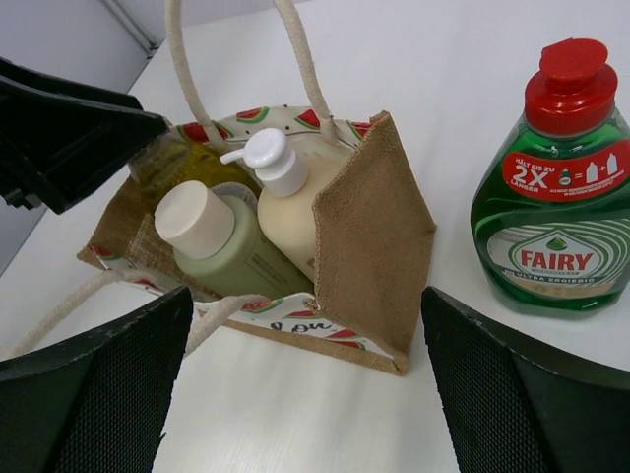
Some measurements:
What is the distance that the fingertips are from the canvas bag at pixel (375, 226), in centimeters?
About 13.8 cm.
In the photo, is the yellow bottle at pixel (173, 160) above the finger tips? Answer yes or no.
Yes.
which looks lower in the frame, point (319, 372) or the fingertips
Point (319, 372) is lower in the frame.
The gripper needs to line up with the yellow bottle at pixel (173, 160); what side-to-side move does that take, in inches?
Best guess: 4.0 in left.
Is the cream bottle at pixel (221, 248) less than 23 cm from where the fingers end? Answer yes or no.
Yes
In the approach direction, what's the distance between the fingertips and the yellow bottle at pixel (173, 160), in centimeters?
14.8 cm forward.
